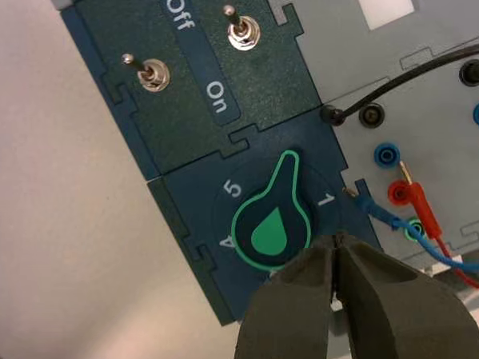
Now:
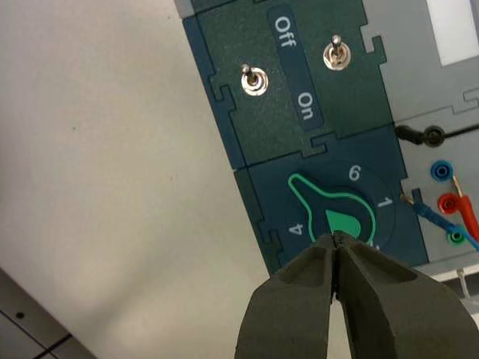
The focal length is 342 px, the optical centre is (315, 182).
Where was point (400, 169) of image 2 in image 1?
[338, 158]
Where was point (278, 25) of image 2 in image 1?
[171, 5]
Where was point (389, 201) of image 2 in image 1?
[330, 197]
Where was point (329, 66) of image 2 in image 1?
[237, 46]
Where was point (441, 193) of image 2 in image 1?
[390, 182]
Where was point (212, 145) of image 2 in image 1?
hidden
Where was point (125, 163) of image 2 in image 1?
[56, 186]
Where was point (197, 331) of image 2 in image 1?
out of view
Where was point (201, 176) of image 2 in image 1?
[140, 191]
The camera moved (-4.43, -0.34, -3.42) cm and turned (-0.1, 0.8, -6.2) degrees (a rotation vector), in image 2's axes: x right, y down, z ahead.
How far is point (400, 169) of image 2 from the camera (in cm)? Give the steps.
Same point in image 1: (338, 158)
Lens distortion: small
With the camera's turn undone = (338, 158) rotated by (0.1, -0.8, 6.2) degrees = (336, 160)
Disparity in x = 336 - 400 = -64 px
Pixels from centre = 336 - 315 = 21 px
Depth = (focal length * move right - pixels from centre * move ahead) / disparity = (342 * (-4.43) - 21 * (-3.42)) / (-64) = (-1515.06 - (-71.82)) / (-64) = -1443.24 / (-64) = 22.6 cm
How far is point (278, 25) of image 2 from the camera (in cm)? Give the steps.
Same point in image 1: (171, 5)
Lens distortion: small
With the camera's turn undone = (171, 5) rotated by (0.1, -0.8, 6.2) degrees = (185, -12)
Disparity in x = 185 - 278 = -93 px
Pixels from centre = 185 - 315 = -130 px
Depth = (focal length * move right - pixels from centre * move ahead) / disparity = (342 * (-4.43) - (-130) * (-3.42)) / (-93) = (-1515.06 - 444.6) / (-93) = -1959.66 / (-93) = 21.1 cm
